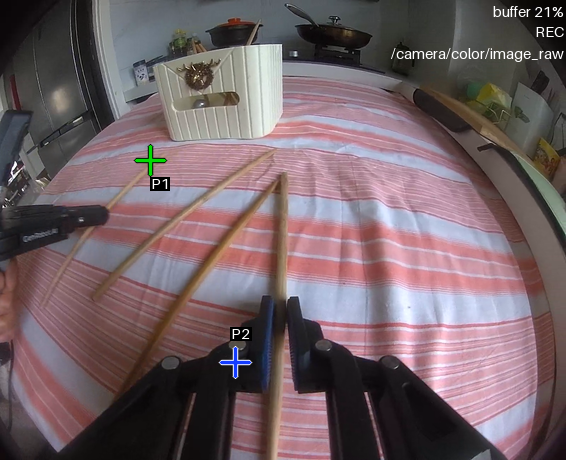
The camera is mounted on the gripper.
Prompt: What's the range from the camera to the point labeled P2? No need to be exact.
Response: 69 mm

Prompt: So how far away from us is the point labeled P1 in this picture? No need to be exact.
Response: 240 mm

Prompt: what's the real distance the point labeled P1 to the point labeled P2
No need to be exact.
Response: 280 mm

